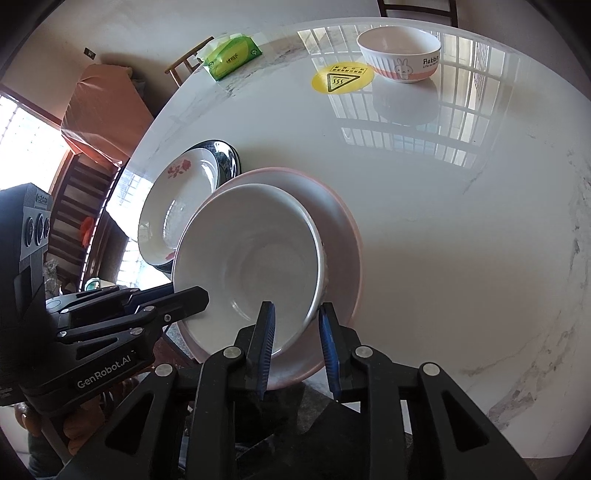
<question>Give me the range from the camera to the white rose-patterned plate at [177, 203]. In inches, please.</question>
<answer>11.7 inches.</answer>
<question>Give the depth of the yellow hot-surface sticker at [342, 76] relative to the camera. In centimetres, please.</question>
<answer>26.1 centimetres.</answer>
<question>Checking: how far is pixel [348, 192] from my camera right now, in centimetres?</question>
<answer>21.3 centimetres.</answer>
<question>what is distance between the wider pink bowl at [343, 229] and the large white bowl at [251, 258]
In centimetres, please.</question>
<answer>8.2 centimetres.</answer>
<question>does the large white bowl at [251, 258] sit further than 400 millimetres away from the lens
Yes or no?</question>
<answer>No.</answer>
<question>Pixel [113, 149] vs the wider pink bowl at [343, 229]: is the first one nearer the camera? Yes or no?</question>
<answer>No.</answer>
